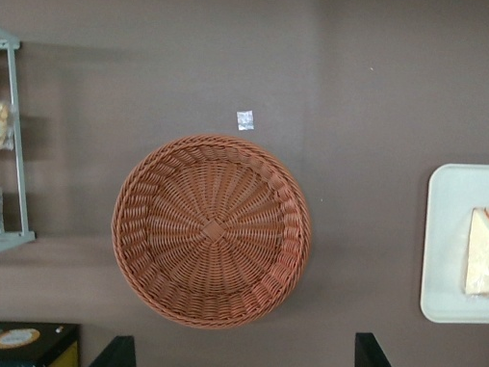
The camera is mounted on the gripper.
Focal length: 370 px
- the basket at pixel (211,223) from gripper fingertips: 441 mm.
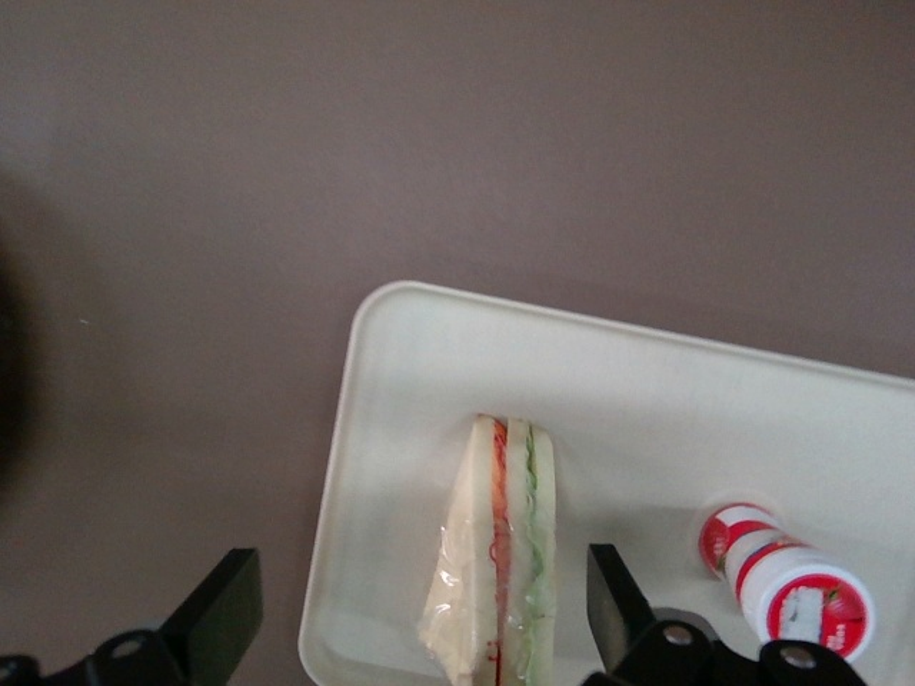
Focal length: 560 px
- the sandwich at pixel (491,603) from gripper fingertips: 125 mm.
